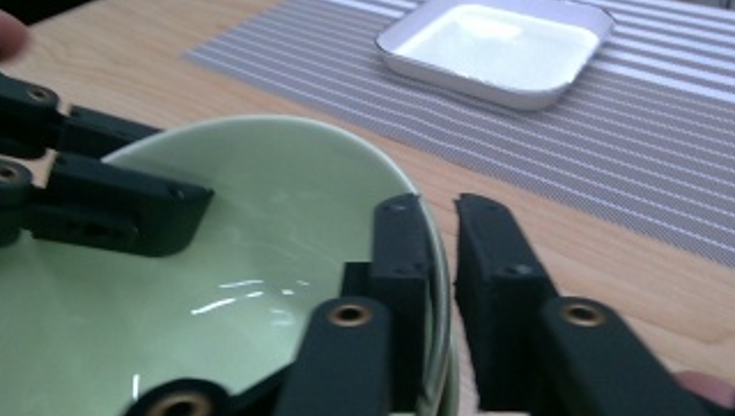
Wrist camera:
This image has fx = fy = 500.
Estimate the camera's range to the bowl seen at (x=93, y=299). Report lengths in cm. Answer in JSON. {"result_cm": 13.5}
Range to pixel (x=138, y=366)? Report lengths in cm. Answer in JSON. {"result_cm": 14.6}
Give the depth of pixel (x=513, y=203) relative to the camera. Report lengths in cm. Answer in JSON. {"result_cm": 26.9}
